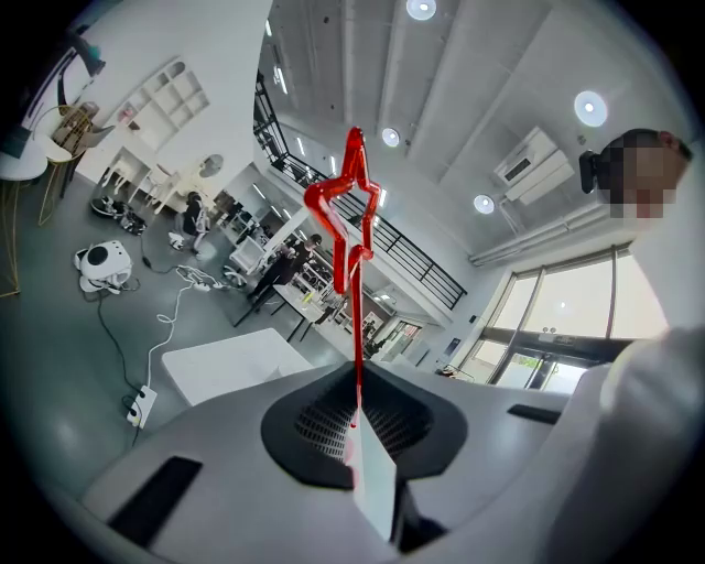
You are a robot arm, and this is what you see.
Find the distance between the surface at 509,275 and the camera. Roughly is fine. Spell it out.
three hundred forty-one centimetres

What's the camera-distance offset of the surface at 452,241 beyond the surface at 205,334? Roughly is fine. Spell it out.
three hundred fifty-nine centimetres

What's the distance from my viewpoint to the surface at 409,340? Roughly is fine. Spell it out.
four hundred sixty centimetres

